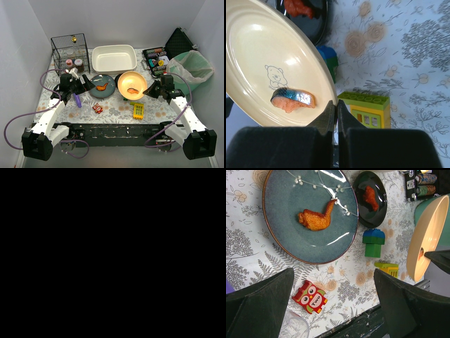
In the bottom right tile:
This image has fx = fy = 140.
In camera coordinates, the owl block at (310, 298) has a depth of 28cm.
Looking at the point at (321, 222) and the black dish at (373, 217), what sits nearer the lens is the point at (321, 222).
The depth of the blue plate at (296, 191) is 26cm.
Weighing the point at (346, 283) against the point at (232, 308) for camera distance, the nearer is the point at (232, 308).
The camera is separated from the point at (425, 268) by 37cm.
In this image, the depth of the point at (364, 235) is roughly 39cm.
